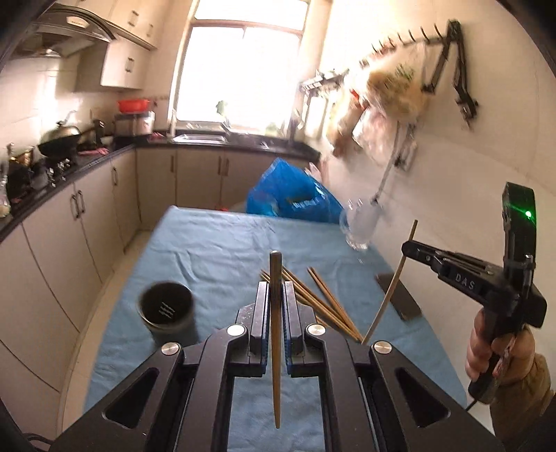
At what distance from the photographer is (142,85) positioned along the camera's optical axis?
138.1cm

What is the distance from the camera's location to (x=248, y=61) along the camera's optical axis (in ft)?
5.111

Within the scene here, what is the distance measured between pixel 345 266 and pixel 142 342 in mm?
517

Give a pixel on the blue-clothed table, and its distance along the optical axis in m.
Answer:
(215,250), 0.516 m

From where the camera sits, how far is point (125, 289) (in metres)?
0.338

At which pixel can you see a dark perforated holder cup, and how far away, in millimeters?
(167, 309), 281 millimeters

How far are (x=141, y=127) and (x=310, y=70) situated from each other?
157.4 cm

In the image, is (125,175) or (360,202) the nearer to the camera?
(360,202)

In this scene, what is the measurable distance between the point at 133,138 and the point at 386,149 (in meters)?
1.666

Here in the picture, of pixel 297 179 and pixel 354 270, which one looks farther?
pixel 297 179

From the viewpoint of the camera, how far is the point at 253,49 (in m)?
1.490

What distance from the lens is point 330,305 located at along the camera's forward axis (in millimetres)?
434

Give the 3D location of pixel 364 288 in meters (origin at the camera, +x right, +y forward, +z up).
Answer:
(0.224, 0.500, -0.141)

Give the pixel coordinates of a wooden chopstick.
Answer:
(276, 334)

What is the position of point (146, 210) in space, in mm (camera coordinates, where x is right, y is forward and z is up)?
(-1108, 1573, 186)

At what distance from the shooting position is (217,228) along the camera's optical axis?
0.606 m

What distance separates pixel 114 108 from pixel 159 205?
110.1 cm

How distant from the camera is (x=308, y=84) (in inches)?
57.31

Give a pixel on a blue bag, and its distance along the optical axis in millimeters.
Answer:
(292, 195), 1002 millimeters

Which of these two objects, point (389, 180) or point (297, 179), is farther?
point (297, 179)

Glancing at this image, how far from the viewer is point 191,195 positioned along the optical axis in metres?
1.567
